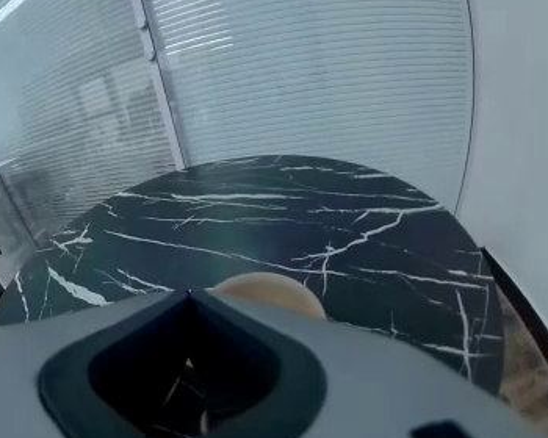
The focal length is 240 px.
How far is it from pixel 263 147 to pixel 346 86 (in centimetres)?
32.2

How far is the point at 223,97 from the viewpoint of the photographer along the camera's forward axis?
66.3 centimetres

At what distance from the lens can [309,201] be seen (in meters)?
0.466

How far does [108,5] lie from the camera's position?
1.410 feet

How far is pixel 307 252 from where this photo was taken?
35.1 centimetres

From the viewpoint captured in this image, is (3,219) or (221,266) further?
(3,219)

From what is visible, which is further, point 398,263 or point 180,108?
point 180,108

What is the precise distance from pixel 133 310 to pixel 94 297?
0.284m

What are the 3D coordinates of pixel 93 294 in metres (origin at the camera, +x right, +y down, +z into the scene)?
(-0.249, 0.124, 0.274)

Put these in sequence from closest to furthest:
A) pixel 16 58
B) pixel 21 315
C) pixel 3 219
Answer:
pixel 21 315 → pixel 16 58 → pixel 3 219

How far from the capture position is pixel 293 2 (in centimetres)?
53.0

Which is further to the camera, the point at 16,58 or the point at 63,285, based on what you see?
the point at 16,58

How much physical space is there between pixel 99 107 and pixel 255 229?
73.8 centimetres

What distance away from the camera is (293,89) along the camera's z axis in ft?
2.202

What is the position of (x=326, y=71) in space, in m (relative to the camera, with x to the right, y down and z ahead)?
(0.182, -0.426, 0.649)

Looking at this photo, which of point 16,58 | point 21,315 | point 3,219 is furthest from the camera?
point 3,219

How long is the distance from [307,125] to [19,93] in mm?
1182

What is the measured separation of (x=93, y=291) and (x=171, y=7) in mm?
783

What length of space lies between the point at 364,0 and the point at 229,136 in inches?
23.49

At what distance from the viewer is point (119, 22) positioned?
47.2 centimetres

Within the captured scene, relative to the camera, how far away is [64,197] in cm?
80.9

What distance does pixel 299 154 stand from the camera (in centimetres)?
78.1

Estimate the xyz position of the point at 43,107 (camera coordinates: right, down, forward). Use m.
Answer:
(-0.896, -0.434, 0.565)
